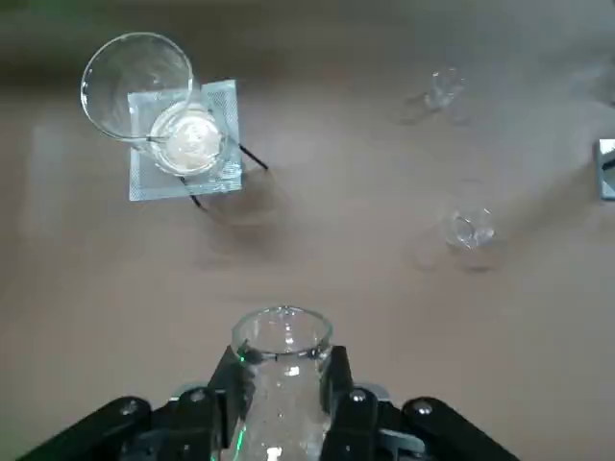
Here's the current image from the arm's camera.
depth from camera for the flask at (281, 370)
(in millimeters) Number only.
131
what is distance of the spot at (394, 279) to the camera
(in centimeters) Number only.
50.4
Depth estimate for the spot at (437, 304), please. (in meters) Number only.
0.496
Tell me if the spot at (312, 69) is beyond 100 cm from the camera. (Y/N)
N
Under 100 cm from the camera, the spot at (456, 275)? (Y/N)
Y
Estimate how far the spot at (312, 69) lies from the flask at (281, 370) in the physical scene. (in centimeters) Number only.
50.7
